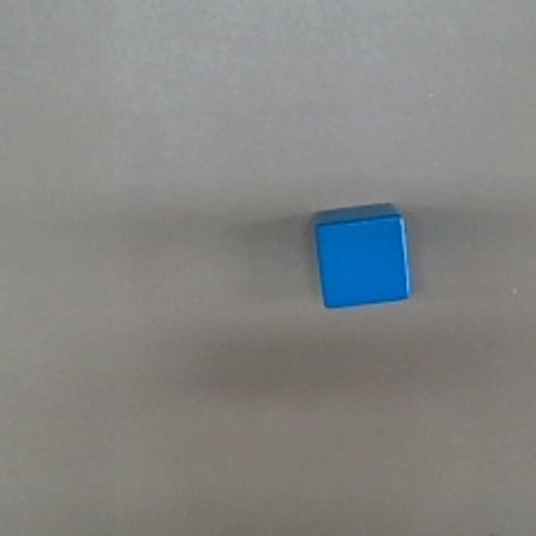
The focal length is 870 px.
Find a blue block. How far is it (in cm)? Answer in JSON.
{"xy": [362, 242], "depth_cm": 48.4}
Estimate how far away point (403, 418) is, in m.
0.557
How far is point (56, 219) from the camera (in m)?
0.533
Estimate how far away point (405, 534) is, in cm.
57.2
